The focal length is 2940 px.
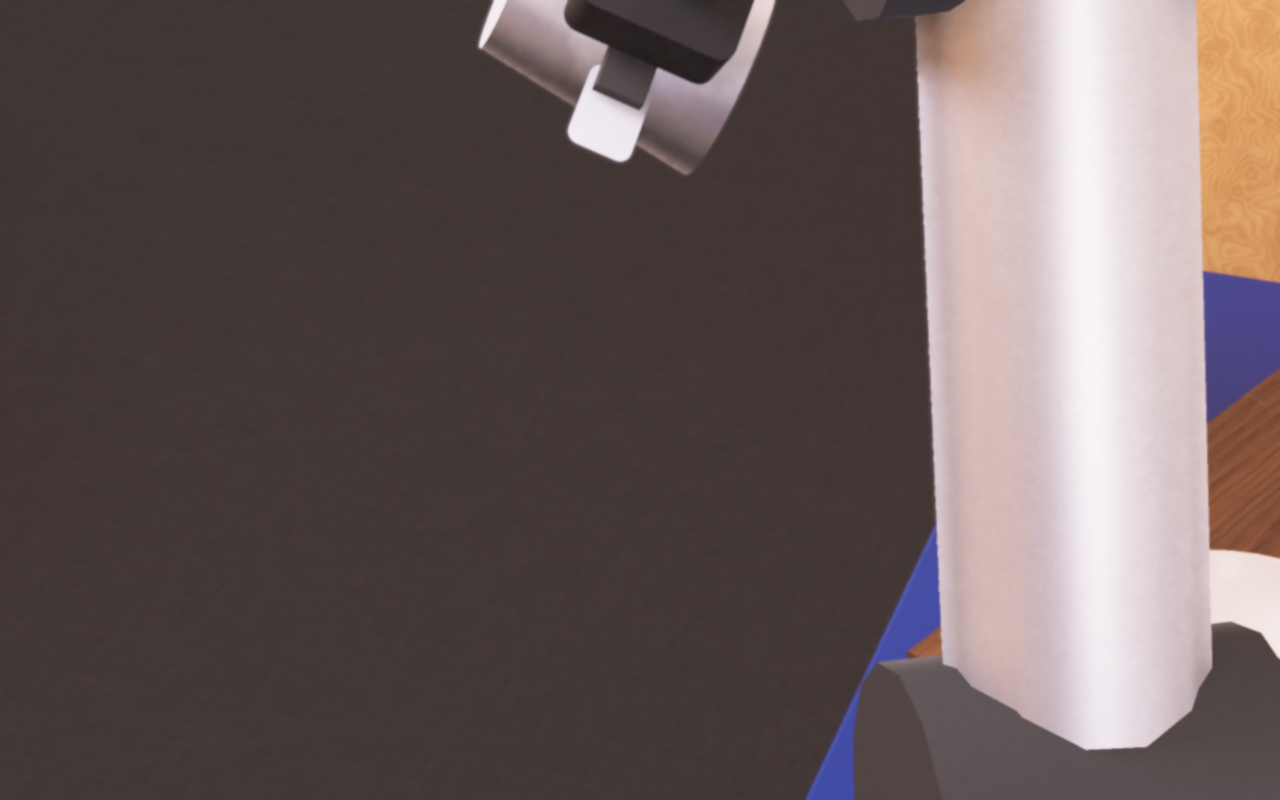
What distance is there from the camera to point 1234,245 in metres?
1.631

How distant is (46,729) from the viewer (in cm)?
255.4

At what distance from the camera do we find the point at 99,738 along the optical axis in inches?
100.12

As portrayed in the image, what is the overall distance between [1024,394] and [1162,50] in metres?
0.079

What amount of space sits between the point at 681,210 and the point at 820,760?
1076 millimetres

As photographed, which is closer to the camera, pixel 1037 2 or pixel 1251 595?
pixel 1037 2

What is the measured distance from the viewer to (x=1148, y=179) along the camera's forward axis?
0.624 metres

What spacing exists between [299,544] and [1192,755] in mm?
2217

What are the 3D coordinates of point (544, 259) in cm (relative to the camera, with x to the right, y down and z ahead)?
(-10.9, -16.0, 334.1)

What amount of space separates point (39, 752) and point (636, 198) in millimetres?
1212

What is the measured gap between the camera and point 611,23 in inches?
40.40

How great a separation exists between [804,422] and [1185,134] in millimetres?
2396

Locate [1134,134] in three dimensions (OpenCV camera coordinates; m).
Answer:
(0.104, -0.056, 0.620)

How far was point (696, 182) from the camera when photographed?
352.0 centimetres

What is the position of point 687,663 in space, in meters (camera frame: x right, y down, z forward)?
(0.043, 0.238, 2.649)

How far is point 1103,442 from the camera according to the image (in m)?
0.631

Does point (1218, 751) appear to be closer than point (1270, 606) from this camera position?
Yes

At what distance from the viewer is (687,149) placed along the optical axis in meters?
1.107

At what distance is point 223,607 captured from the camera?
8.926 ft

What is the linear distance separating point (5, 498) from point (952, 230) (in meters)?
2.355
